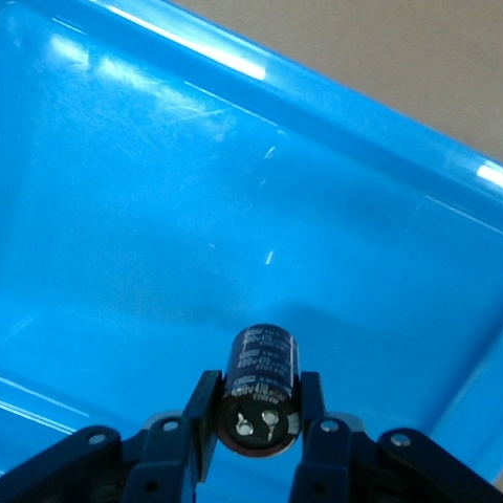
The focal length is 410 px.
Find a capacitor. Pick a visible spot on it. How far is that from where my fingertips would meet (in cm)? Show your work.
Where the fingertips would meet: at (259, 409), depth ≈ 16.4 cm
Capacitor: at (259, 390), depth ≈ 13.3 cm
Forward = object depth - fingertip depth = 13.3 - 16.4 = -3.1 cm
Right of the fingertips ≈ 0.2 cm
Down from the fingertips ≈ -1.8 cm
Distance = √(forward² + right² + down²) = √((-3.1)² + 0.2² + (-1.8)²) = 3.6 cm
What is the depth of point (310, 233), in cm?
20.3
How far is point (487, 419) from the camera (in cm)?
21.1
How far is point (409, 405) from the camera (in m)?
0.232
